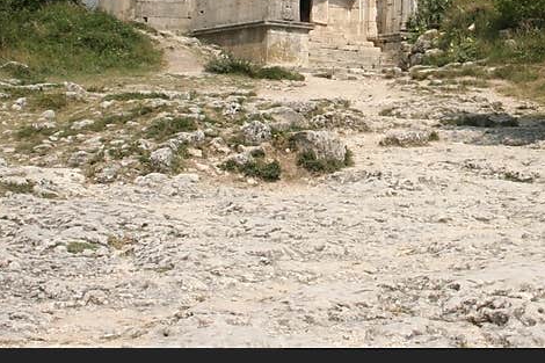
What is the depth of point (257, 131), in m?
10.516
